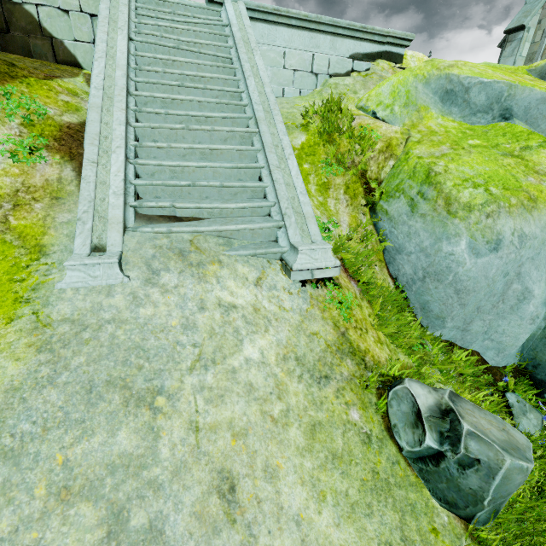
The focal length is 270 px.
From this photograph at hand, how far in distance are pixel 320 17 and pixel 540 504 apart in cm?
1090

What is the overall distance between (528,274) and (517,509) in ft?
10.8

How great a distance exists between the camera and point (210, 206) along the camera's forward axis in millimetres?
3906

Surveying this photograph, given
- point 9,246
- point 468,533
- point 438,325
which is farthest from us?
point 438,325

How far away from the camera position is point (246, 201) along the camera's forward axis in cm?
413

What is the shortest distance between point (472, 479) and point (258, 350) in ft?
7.33

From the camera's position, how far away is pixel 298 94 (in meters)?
7.67

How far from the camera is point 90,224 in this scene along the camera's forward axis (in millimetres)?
3191

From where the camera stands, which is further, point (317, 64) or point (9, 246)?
point (317, 64)

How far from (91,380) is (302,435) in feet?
6.31

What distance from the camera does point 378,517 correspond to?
245 centimetres

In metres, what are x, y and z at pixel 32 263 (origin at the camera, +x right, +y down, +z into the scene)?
(-2.53, -0.10, 2.88)

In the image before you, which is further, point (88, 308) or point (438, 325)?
point (438, 325)

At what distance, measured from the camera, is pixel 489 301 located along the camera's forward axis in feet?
15.3

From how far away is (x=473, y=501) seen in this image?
7.89 feet

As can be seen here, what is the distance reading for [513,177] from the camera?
4719 millimetres

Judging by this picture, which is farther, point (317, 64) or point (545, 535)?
point (317, 64)

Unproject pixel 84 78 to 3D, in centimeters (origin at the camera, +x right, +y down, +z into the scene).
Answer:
(-371, -382, 536)

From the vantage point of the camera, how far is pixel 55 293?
2707 mm

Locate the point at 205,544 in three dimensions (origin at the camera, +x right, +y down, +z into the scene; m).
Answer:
(-0.47, 1.89, 1.90)

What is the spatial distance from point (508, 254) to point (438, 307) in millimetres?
1321

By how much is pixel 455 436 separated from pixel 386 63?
10.0m

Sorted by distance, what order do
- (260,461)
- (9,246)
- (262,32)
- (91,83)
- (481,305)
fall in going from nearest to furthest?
(260,461)
(9,246)
(91,83)
(481,305)
(262,32)
